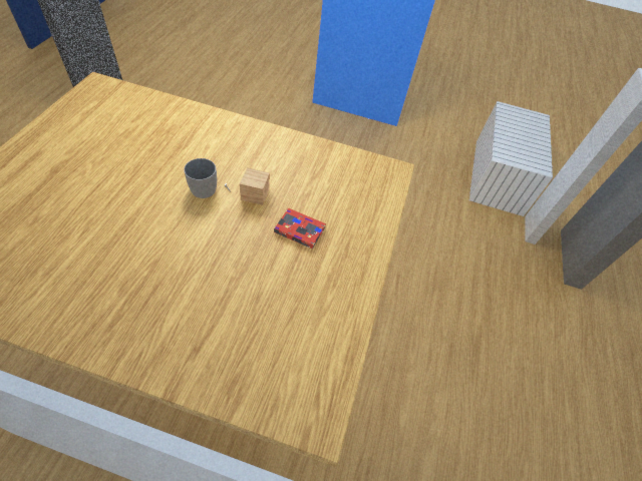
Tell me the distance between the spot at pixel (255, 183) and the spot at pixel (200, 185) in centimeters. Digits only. 12.4
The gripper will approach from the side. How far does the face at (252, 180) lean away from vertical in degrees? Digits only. 89
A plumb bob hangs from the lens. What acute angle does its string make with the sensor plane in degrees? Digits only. 53
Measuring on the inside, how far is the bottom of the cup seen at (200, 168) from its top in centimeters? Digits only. 6.6
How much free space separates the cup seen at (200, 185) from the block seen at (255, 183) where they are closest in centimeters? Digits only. 5.9
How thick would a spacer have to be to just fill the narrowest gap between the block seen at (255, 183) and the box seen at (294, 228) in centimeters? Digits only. 6.2
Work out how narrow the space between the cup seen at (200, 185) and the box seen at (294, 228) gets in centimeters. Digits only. 17.7
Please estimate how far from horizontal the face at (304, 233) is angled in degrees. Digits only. 1
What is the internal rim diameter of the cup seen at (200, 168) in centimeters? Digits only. 6.8
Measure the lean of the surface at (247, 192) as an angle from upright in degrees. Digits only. 0
